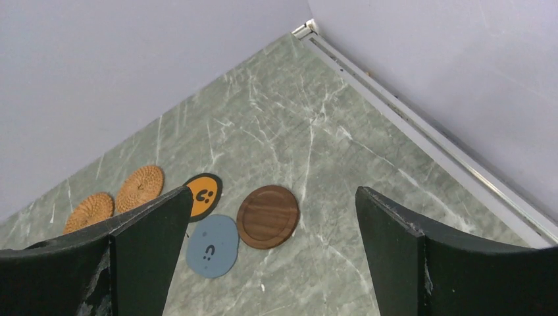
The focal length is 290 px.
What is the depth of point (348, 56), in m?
0.55
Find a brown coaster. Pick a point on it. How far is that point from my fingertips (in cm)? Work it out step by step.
Where the fingertips would meet: pixel (273, 192), depth ≈ 14.9 cm
Brown coaster: pixel (268, 215), depth ≈ 38.5 cm
Forward = object depth - fingertip depth = 38.5 - 14.9 = 23.6 cm
Right of the fingertips ≈ -1.5 cm
Down from the fingertips ≈ 6.1 cm
Total distance = sqrt(forward^2 + right^2 + down^2) = sqrt(23.6^2 + (-1.5)^2 + 6.1^2) = 24.4 cm
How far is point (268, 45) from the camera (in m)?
0.60
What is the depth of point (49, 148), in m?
0.55
